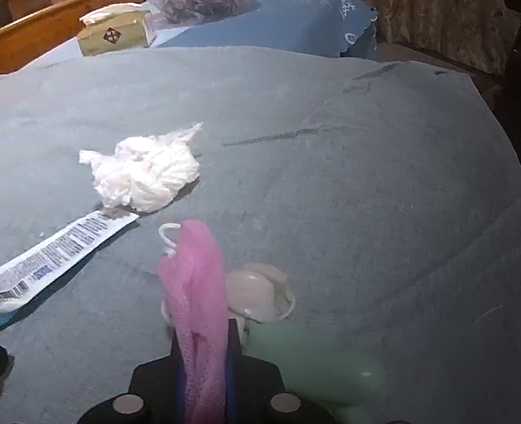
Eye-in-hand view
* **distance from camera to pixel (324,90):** 347 millimeters
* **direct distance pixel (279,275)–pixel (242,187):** 95 millimeters
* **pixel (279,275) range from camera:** 167 millimeters
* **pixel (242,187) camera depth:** 249 millimeters
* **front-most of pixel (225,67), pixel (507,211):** pixel (507,211)
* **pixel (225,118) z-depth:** 324 millimeters
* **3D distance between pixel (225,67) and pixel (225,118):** 129 millimeters
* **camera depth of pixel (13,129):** 390 millimeters
